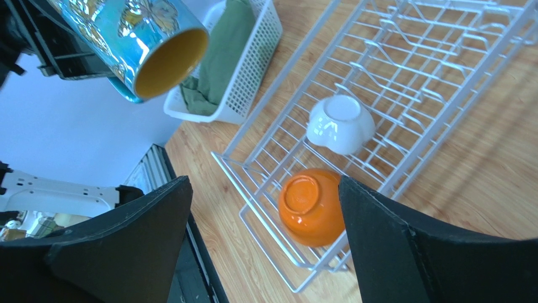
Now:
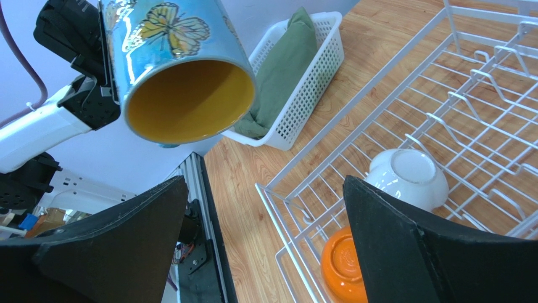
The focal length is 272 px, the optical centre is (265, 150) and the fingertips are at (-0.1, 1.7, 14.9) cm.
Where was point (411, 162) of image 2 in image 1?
[340, 105]
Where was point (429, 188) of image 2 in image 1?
[357, 124]
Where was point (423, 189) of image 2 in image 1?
[352, 126]
